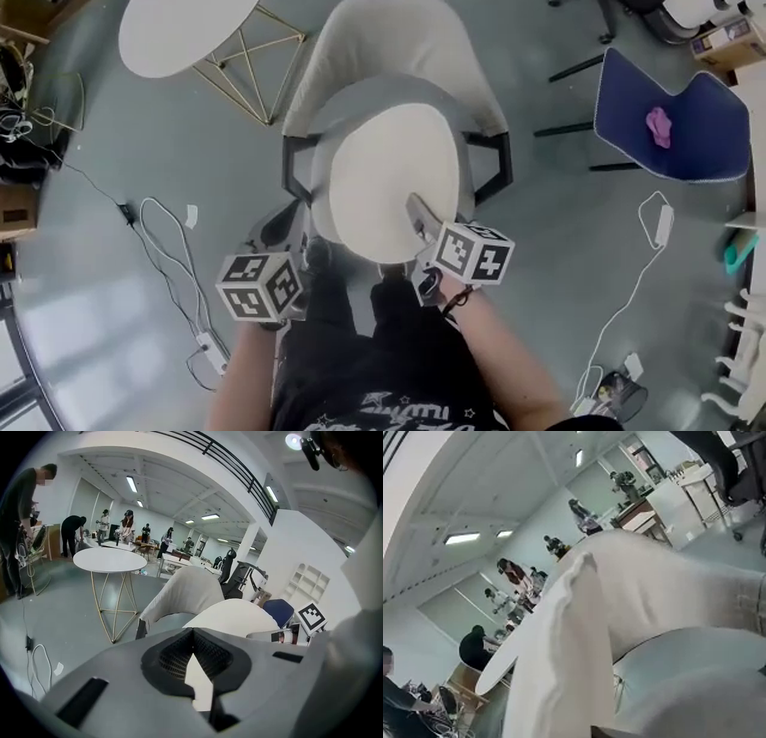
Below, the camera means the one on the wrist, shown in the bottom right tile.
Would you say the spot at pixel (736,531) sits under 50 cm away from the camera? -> No.
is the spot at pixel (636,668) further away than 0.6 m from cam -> No.
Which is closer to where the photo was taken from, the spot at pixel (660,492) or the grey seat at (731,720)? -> The grey seat at (731,720).
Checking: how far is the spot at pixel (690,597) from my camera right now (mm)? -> 292 mm.
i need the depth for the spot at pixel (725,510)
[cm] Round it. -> 179 cm.
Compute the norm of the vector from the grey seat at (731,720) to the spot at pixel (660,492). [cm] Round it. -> 468 cm.
